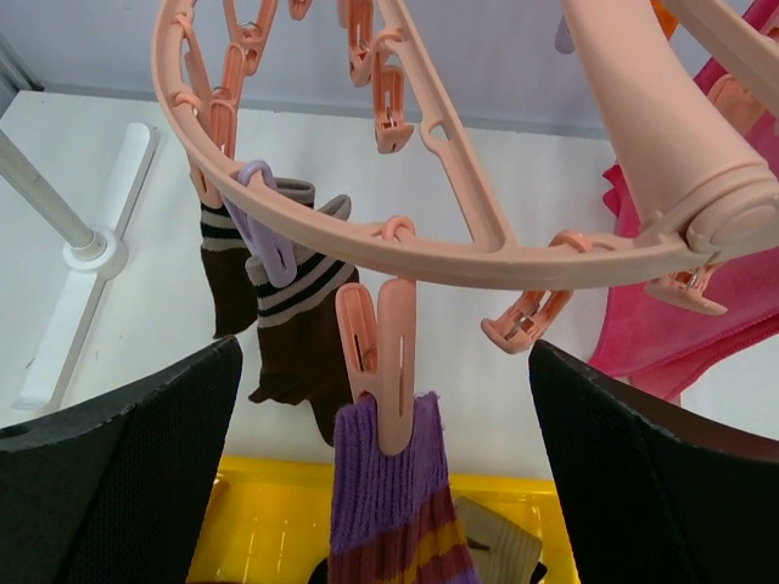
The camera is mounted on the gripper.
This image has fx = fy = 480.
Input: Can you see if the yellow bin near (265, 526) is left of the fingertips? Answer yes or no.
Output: Yes.
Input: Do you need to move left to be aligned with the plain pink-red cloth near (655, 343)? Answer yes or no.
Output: No.
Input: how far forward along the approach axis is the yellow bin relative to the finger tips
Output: Approx. 25 mm.
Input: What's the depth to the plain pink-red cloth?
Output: Approx. 422 mm.
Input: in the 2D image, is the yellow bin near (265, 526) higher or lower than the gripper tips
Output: Lower.
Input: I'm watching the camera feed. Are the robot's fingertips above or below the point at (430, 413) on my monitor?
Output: Above.
